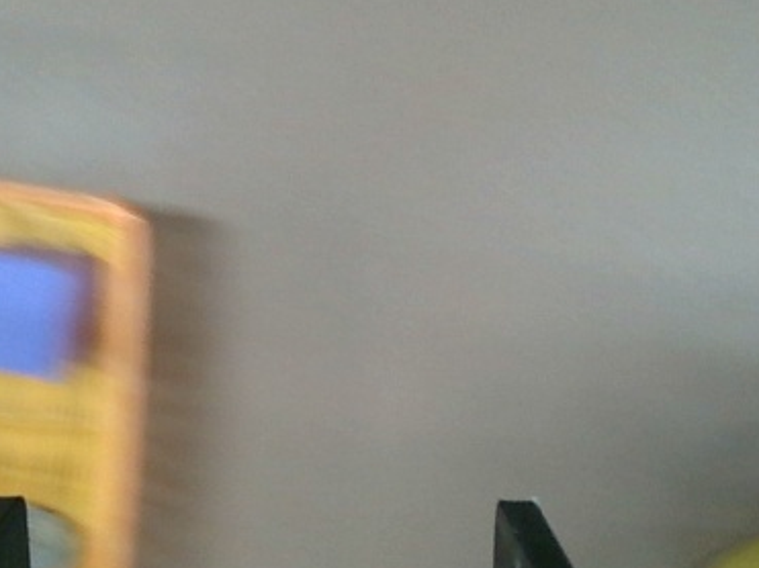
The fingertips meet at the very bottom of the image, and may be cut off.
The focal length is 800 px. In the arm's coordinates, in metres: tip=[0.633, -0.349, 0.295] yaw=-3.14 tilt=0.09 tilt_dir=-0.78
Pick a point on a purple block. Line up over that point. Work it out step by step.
Purple block: at (15, 305)
Spot straight below the gripper: (328, 342)
Error right in the picture: about -0.157 m
Error up in the picture: about 0.029 m
Picture right, in the arm's axes = (cos(yaw), sin(yaw)) = (cos(-3.14), sin(-3.14)) = (-1.000, -0.002)
Picture up, in the arm's axes = (-sin(yaw), cos(yaw)) = (0.002, -1.000)
Move = error right * picture right + error up * picture up = -0.157 * (-1.000, -0.002) + 0.029 * (0.002, -1.000) = (0.157, -0.029) m
Goal = tip + move = (0.633, -0.349) + (0.157, -0.029) = (0.790, -0.378) m
Distance to move = sqrt(0.157^2 + (-0.029)^2) = 0.160 m
Lined up before moving (within 0.02 m)? 0.160 >= 0.02, so no
